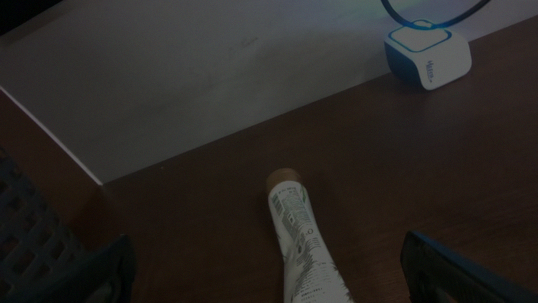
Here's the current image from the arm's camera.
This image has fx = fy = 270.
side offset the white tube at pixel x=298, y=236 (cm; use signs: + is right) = 2.8
